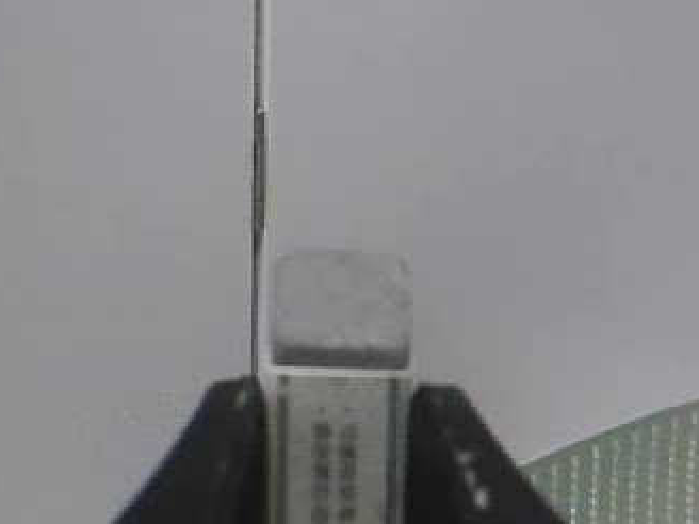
(1) Straight-line distance, the spot at pixel (484,354) to the spot at pixel (43,222)? Give it in millimeters. Digits only.
Solution: 224
(2) Give me the direct distance from the spot at pixel (574,60) to the spot at pixel (173,341). Give it in millimeters. Digits only.
Solution: 222
(3) Can you tell how far the spot at pixel (574,60) is from the camera? Give it in millimeters. Digits only.
Solution: 468
(4) ok so the spot at pixel (361,267) and the spot at pixel (557,226), which one is further away from the camera in this shot
Solution: spot at pixel (557,226)
